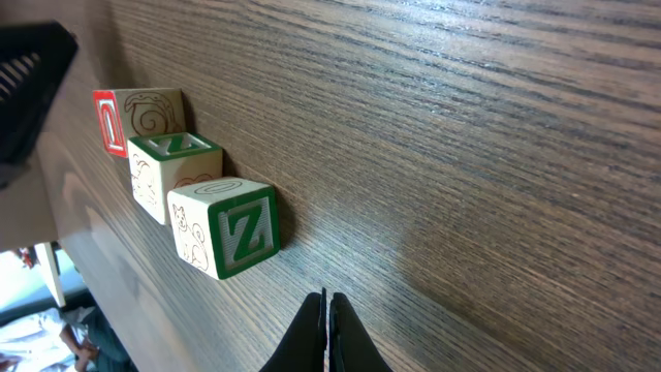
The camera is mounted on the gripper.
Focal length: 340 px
The nearer to the camera, of the point at x=119, y=181 and the point at x=435, y=194, is the point at x=435, y=194.
In camera coordinates, the point at x=307, y=260 has a depth of 13 cm.
Of the point at x=474, y=57 and the point at x=312, y=153, the one farther from the camera is the point at x=312, y=153.
The z-distance from the camera to the point at x=447, y=309 is 10 cm.
The estimated distance from the point at x=307, y=260 to the point at x=119, y=181 is 21 cm.
